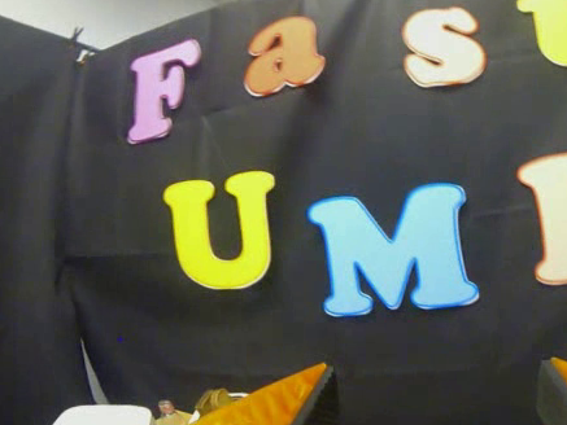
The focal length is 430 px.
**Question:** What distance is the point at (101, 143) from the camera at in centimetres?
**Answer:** 127.6 centimeters.

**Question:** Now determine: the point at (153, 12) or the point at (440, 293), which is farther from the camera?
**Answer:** The point at (153, 12).

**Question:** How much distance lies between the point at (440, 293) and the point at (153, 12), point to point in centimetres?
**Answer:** 258.4 centimeters.

